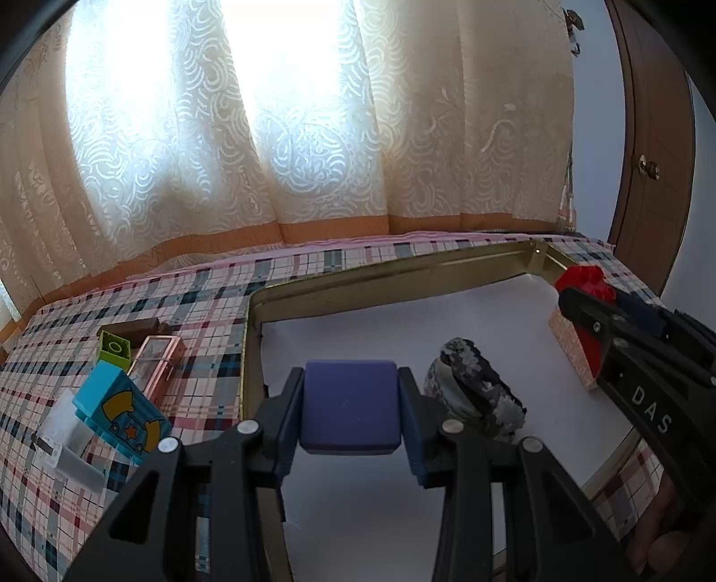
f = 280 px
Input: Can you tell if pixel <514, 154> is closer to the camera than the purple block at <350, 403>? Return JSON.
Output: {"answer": false}
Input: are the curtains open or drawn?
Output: the curtains are drawn across the window.
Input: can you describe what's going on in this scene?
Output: a black gripper is holding a purple block over a white tray with a gold-coloured rim, which sits on a plaid cloth. a crumpled black and white item and a red object are in or over the tray, and a few small things including a teal block lie to the left. pale patterned curtains and a brown door are in the background.
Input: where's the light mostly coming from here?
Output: bright window behind the curtains
